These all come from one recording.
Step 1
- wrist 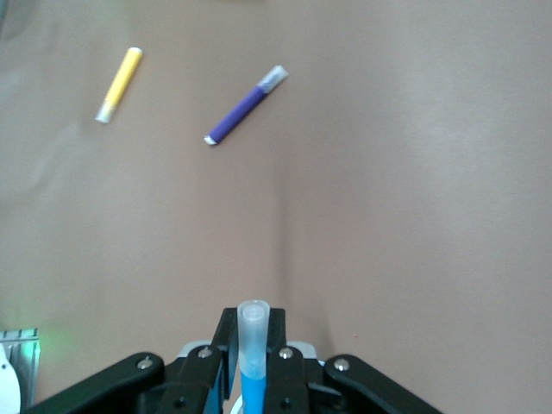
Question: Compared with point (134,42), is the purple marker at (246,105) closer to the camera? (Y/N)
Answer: Y

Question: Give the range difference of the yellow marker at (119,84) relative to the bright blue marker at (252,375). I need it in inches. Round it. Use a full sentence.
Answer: From the viewpoint, the yellow marker at (119,84) is farther than the bright blue marker at (252,375) by approximately 15 inches.

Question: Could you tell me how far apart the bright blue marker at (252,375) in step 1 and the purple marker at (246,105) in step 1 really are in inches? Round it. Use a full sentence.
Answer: The distance from the bright blue marker at (252,375) in step 1 to the purple marker at (246,105) in step 1 is 13 inches.

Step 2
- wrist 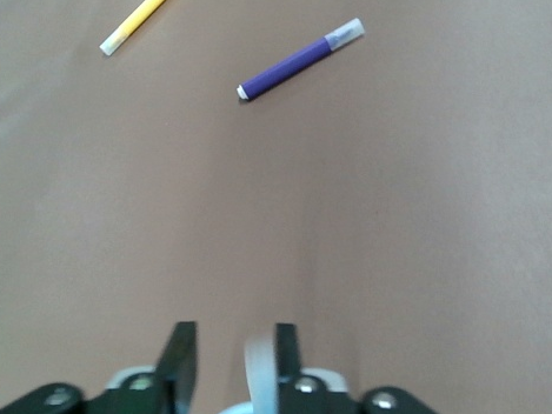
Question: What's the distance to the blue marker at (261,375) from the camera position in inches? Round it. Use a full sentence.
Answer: Looking through the camera, the blue marker at (261,375) is about 12 inches away.

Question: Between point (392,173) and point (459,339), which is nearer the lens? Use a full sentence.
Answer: When point (459,339) and point (392,173) are compared by distance to the camera, the closer is point (459,339).

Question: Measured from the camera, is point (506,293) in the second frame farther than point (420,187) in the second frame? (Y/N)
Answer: N

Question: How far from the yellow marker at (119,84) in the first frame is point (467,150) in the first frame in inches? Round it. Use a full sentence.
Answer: The yellow marker at (119,84) in the first frame lies at a distance from point (467,150) in the first frame of about 20 inches.

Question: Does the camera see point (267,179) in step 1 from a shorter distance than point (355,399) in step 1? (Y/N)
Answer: N

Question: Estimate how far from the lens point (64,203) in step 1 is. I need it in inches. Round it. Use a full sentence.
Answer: The distance from the camera to point (64,203) in step 1 comes out to 22 inches.

